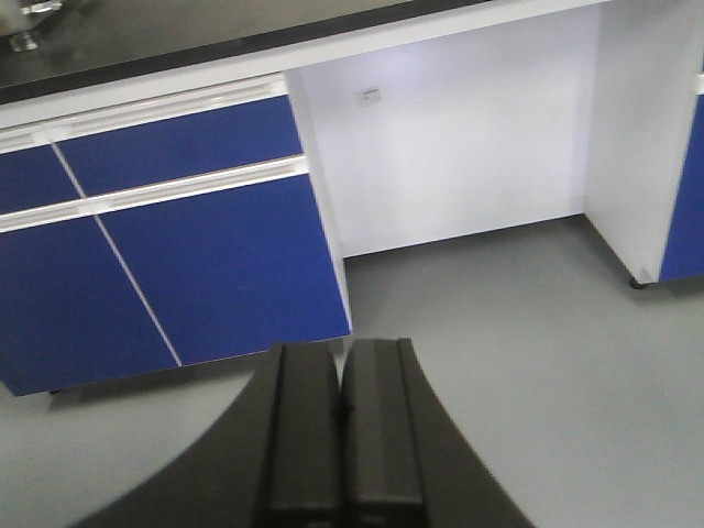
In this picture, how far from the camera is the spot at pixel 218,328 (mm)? Around 1167 millimeters.
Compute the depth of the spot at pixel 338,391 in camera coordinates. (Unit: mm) Estimated at 101 millimeters.
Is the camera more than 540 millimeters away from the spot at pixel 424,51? yes
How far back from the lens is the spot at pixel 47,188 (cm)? It's about 92.7 centimeters away.
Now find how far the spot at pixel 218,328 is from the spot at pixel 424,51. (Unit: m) That's roughly 0.757 meters.
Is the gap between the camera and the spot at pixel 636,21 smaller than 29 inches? no
